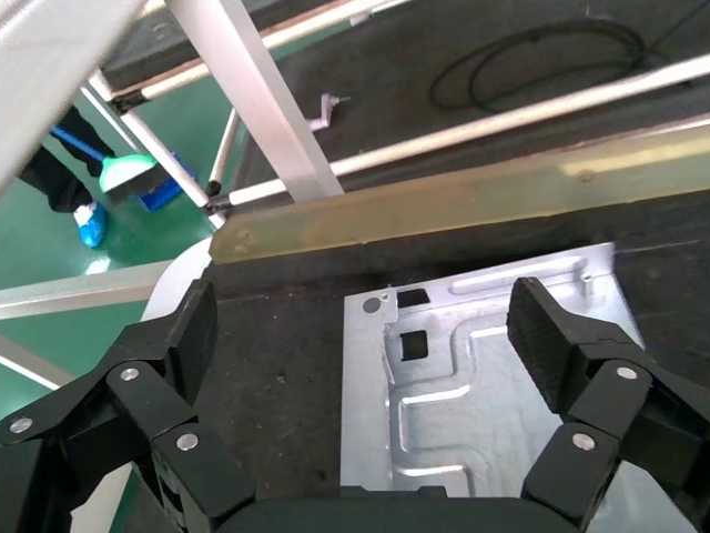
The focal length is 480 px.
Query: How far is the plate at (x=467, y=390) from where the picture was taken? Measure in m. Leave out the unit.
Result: 0.199
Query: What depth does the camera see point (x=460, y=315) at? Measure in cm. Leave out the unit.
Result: 21.7
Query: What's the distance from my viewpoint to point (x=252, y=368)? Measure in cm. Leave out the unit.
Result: 24.5
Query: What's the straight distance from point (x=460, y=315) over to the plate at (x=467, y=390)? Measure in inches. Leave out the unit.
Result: 1.3
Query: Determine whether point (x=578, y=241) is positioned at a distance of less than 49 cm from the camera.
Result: Yes.
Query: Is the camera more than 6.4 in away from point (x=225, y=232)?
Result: Yes.
